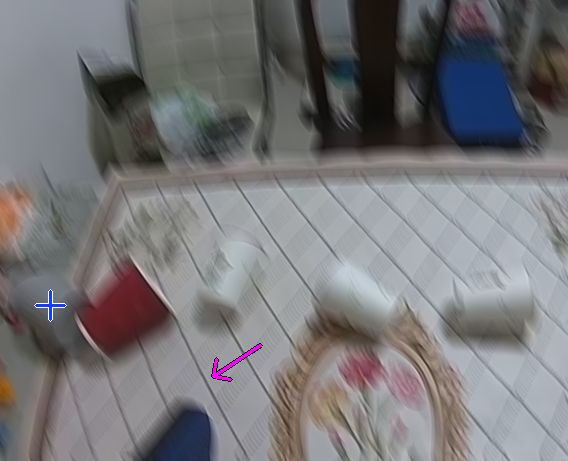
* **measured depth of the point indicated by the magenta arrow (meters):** 0.567
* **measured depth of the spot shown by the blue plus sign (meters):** 0.585
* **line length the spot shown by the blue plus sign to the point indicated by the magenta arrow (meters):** 0.240
